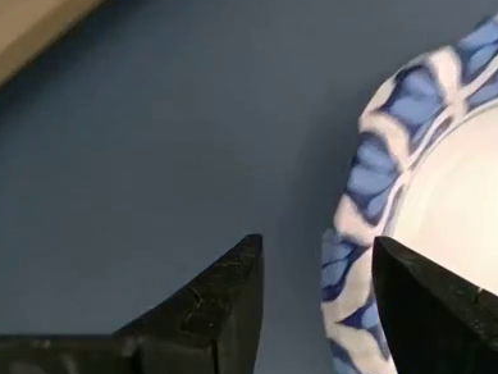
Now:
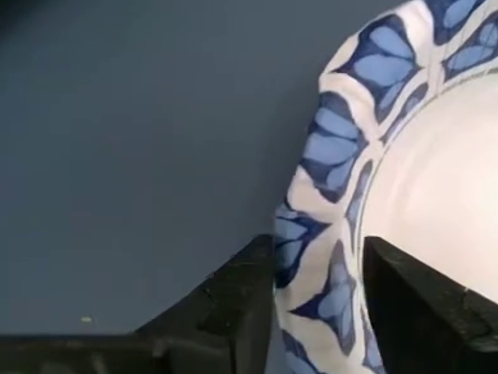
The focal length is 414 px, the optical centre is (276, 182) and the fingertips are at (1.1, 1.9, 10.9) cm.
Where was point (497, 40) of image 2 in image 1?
out of view
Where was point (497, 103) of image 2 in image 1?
out of view
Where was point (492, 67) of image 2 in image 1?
out of view
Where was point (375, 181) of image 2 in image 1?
[404, 202]
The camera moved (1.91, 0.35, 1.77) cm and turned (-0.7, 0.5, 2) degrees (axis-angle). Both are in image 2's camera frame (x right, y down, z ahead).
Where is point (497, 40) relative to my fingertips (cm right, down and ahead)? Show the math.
In image 1: out of view, so can't triangulate
Depth by eye ≈ 12.1 cm
Right of the camera = (x - centre x) · depth / focal length = (497 - 276) · 12.1 / 414 = 6.5 cm
Down from the camera = (y - centre y) · depth / focal length = (40 - 182) · 12.1 / 414 = -4.2 cm
From the fingertips = (right, down, depth) - fingertips = (6.5, -4.2, 12.1) - (1.1, 1.9, 10.9) = (5.4, -6.1, 1.2) cm
Would closing now pinch that exact spot? no
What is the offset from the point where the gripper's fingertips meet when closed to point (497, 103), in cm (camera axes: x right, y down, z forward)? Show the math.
In image 1: out of view, so can't triangulate
Depth by eye ≈ 13.8 cm
Right of the camera = (x - centre x) · depth / focal length = (497 - 276) · 13.8 / 414 = 7.4 cm
Down from the camera = (y - centre y) · depth / focal length = (103 - 182) · 13.8 / 414 = -2.6 cm
From the fingertips = (right, down, depth) - fingertips = (7.4, -2.6, 13.8) - (1.1, 1.9, 10.9) = (6.3, -4.5, 2.9) cm
Would closing now pinch that exact spot? no
